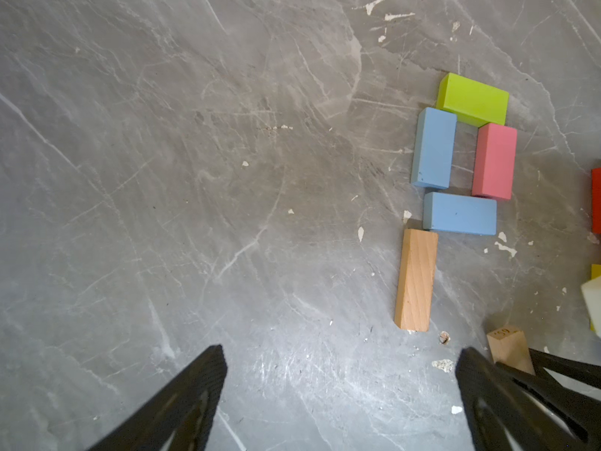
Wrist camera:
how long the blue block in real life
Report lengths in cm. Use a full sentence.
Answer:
The longest side of the blue block is approximately 6.3 centimeters.
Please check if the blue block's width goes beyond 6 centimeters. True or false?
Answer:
False
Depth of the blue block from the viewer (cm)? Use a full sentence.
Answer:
From where the picture was taken, the blue block is about 21.2 centimeters away.
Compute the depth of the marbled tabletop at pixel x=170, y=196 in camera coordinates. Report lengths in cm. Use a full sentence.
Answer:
From the viewpoint of this photo, the marbled tabletop is 19.0 centimeters away.
